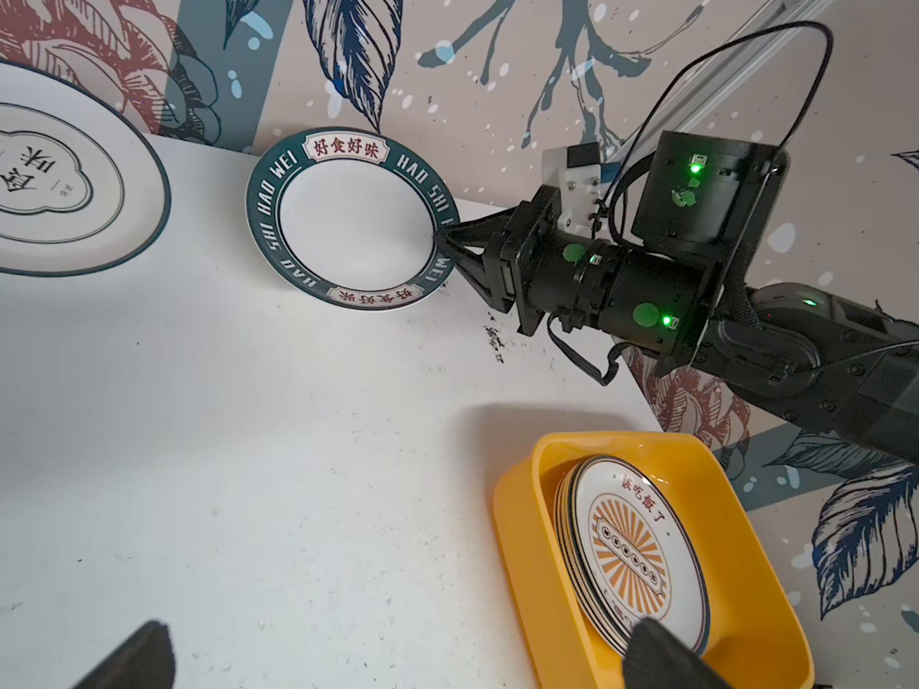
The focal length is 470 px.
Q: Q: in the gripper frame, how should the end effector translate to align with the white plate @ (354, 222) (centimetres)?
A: left by 3.3 / up by 0.9
